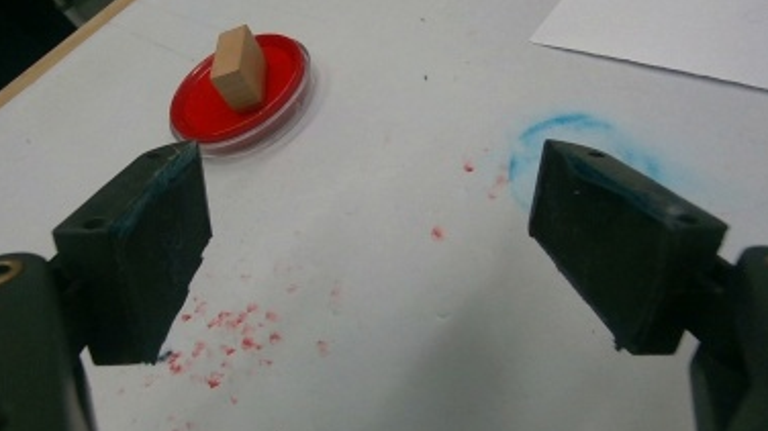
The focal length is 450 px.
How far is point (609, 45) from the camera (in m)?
0.18
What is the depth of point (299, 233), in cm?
17.6
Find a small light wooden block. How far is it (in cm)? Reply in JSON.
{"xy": [237, 74], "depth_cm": 19.3}
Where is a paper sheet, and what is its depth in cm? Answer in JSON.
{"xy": [677, 11], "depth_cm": 17.5}
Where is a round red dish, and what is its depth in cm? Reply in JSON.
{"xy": [227, 131], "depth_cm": 20.4}
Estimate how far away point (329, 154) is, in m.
0.20
